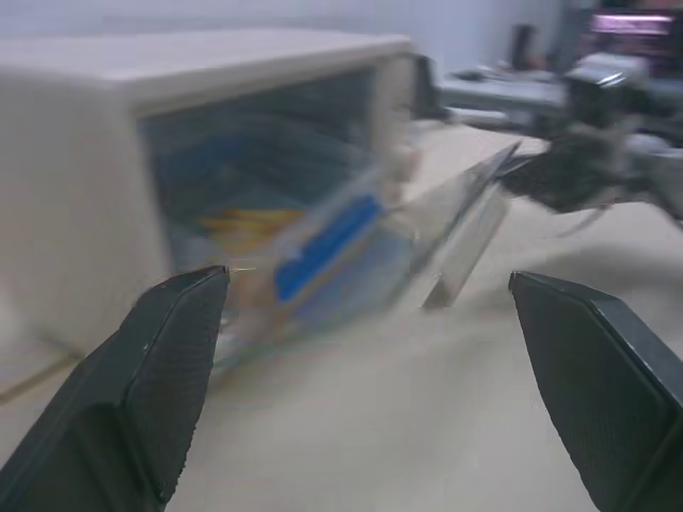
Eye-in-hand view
What's the camera's distance to point x=641, y=441, in centimetres? Round it. -> 6 centimeters
How far is point x=148, y=442 away from point x=66, y=361, in centimetres? Round it. -> 27 centimeters
Point x=46, y=382 from point x=100, y=126, distance, in centimetres? Round it. -> 20 centimeters
How far away from the viewer does point x=46, y=382 sit, in centimetres? Round it. -> 27 centimeters
Can you tell how far point x=66, y=361 is from the camera, in centimetres? Round it. -> 28 centimeters
